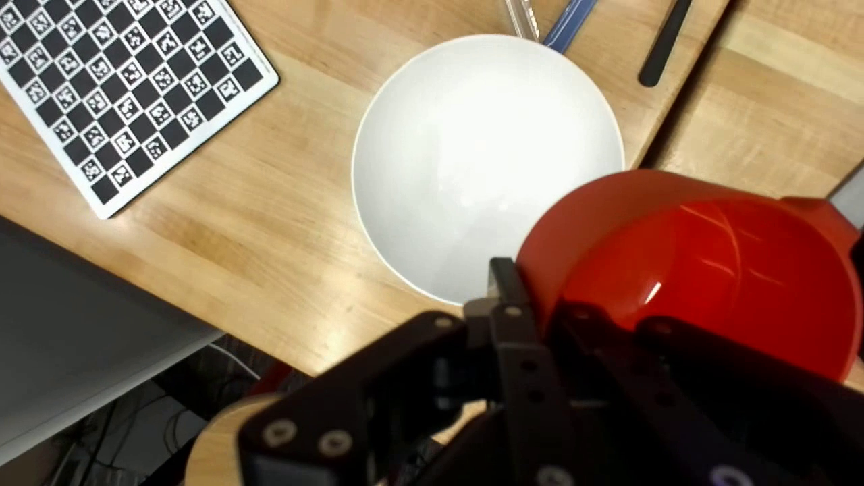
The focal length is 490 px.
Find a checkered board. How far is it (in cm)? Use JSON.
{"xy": [133, 75], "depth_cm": 40.7}
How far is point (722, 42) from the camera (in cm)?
36.8
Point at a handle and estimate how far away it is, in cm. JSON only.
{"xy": [658, 56], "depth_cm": 37.0}
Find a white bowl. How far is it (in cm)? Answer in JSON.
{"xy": [487, 133], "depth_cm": 37.6}
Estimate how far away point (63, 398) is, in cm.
47.5
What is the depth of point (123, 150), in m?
0.42
